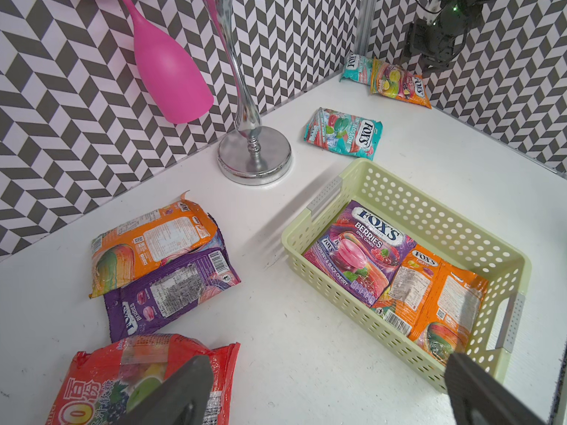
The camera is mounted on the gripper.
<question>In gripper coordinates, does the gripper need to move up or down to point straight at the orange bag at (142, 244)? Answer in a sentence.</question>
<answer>In the tool frame, pointing straight at the orange bag at (142, 244) requires the gripper to move down.</answer>
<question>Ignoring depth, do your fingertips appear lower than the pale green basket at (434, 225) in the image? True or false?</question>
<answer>True.</answer>
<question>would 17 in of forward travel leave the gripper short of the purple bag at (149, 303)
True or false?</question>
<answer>false</answer>
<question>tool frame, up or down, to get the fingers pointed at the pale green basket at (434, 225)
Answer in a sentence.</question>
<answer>In the gripper's frame, the vertical direction toward the pale green basket at (434, 225) is down.</answer>
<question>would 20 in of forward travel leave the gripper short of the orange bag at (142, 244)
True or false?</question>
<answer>false</answer>
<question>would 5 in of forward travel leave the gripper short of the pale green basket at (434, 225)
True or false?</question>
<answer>true</answer>
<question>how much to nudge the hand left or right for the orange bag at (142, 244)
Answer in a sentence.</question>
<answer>The left/right displacement of the orange bag at (142, 244) relative to the tool tip is 9.6 in to the left.</answer>
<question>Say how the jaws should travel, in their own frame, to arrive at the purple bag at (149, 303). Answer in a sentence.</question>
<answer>The TCP reaches the purple bag at (149, 303) after a tool-frame translation of 8.8 in to the left, 6.2 in down and 7.3 in forward.</answer>
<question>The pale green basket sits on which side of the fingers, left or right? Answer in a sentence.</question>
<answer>To grasp the pale green basket, the jaws have to slide right.</answer>
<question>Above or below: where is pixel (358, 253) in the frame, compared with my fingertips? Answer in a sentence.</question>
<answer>Pixel (358, 253) appears above the fingertips in the frame.</answer>
